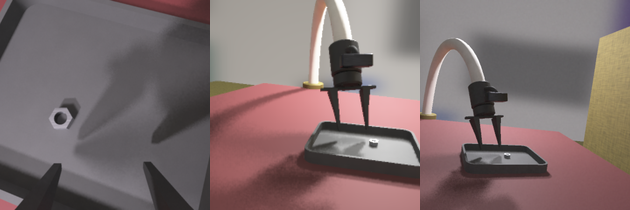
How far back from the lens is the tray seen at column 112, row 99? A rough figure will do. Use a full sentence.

The tray seen at column 112, row 99 lies at roughly 15 cm from the camera.

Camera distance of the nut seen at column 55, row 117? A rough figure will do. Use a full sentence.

Relative to the camera, the nut seen at column 55, row 117 sits at a depth of 15 cm.

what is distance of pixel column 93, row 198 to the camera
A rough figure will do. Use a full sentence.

The depth at pixel column 93, row 198 is 14 cm.

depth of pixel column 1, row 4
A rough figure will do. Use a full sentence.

From the viewpoint of this photo, pixel column 1, row 4 is 18 cm away.

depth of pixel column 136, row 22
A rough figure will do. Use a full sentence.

The camera's distance to pixel column 136, row 22 comes out to 16 cm.

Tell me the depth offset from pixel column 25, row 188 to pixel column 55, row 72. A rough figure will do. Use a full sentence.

Depth-wise, pixel column 55, row 72 exceeds pixel column 25, row 188 by 2 cm.

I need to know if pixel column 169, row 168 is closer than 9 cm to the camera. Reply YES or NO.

NO

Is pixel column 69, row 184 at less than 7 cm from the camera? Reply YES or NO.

NO

